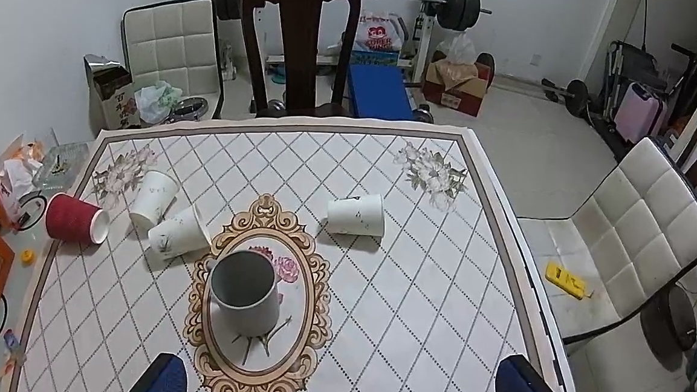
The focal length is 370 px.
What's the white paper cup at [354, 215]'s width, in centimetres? My estimate is 5.8 centimetres.
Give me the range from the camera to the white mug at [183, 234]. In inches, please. 20.9 inches, roughly.
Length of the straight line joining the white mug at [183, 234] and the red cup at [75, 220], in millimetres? Roughly 216 millimetres in a straight line.
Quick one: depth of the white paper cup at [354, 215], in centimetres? The white paper cup at [354, 215] sits about 57.4 centimetres away.
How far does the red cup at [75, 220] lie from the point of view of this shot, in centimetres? Estimated at 52.0 centimetres.
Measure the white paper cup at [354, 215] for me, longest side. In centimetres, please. My estimate is 8.9 centimetres.
